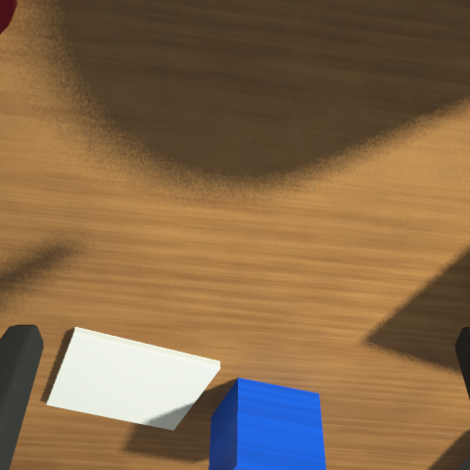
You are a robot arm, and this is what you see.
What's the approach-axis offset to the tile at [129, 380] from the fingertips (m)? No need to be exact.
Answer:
About 0.08 meters, forward only.
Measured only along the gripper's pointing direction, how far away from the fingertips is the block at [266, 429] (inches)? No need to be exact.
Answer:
Around 2 inches forward.
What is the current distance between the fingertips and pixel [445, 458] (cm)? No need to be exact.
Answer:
26 centimeters away.
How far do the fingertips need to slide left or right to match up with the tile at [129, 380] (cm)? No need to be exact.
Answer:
It's 5 centimeters to the left.
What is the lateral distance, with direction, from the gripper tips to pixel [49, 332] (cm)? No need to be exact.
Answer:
From here, 8 centimeters to the left.
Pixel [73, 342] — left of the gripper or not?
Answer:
yes
